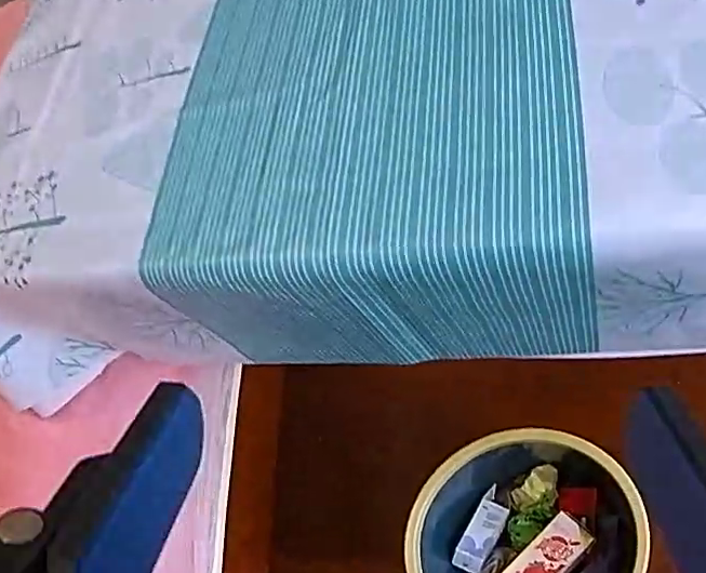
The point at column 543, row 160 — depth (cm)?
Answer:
I'd estimate 28 centimetres.
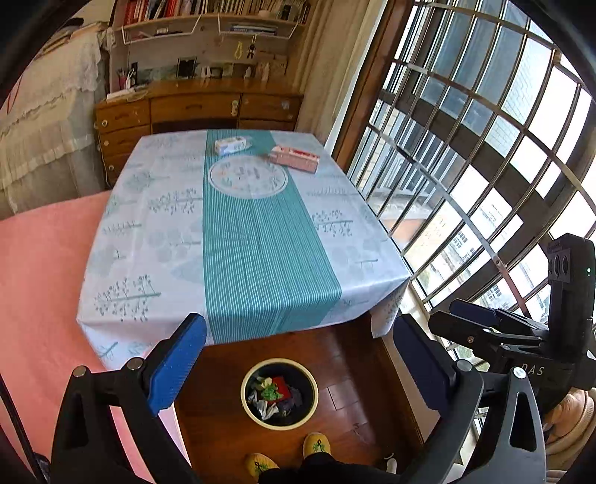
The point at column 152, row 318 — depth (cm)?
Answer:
I'd estimate 29 centimetres.
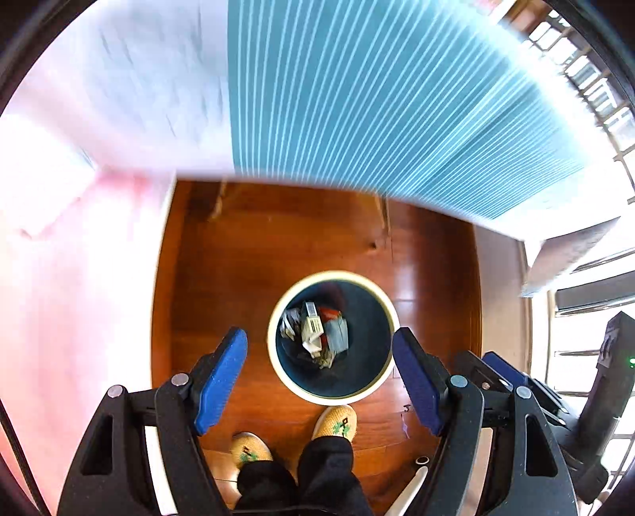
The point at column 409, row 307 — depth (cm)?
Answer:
I'd estimate 71 centimetres.
